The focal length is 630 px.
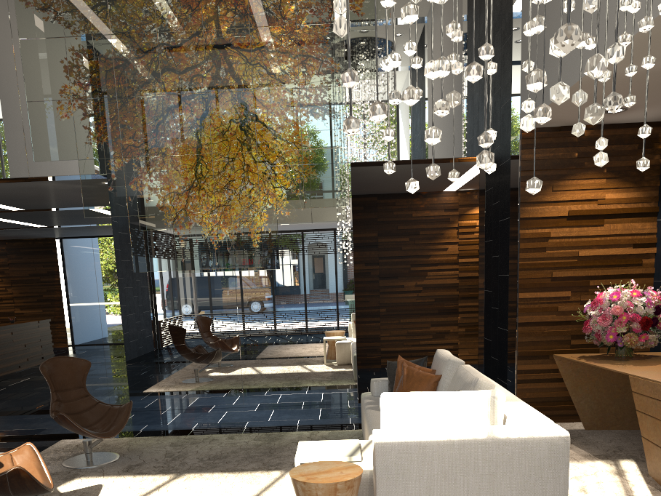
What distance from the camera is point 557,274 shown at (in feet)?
20.0

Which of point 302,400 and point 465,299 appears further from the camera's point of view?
point 465,299

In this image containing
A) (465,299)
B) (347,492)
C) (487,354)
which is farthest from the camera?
(465,299)

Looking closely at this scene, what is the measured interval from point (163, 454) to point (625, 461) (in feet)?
12.9

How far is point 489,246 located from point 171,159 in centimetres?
355

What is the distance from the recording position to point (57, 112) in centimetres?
671

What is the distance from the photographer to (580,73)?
211 centimetres

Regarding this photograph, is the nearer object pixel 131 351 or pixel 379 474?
pixel 379 474

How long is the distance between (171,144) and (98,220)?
268 inches

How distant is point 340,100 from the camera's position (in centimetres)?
668

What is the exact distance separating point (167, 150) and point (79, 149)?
2.91ft

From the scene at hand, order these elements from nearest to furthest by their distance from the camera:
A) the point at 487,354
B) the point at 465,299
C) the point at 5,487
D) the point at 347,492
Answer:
the point at 347,492
the point at 5,487
the point at 487,354
the point at 465,299

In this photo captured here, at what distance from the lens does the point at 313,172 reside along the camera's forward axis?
21.8 ft

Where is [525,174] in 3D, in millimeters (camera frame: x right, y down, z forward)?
(1811, -651, 6172)

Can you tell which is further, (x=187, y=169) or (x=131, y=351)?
(x=131, y=351)

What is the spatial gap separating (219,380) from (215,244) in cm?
183

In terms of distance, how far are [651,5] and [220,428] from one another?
18.1ft

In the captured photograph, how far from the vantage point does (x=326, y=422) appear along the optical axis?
6.47m

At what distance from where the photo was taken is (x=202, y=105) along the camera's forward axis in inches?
263

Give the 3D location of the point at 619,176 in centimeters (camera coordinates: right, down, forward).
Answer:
(268, -63, 615)

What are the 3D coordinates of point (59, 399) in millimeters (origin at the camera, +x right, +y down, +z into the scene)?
(-2403, 1311, 5383)

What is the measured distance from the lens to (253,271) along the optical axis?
24.7 ft

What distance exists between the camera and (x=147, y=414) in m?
7.24
